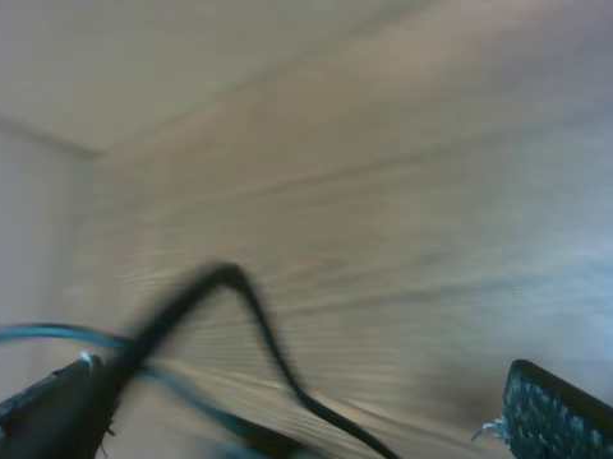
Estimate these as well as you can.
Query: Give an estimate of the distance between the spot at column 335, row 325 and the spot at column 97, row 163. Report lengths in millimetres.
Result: 735mm
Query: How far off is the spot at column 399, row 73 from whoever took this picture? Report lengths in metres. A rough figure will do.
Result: 0.39m
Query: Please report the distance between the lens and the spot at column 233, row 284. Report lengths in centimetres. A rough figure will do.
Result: 48cm
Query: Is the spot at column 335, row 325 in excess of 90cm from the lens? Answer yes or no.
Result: no
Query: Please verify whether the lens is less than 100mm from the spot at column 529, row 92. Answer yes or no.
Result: no
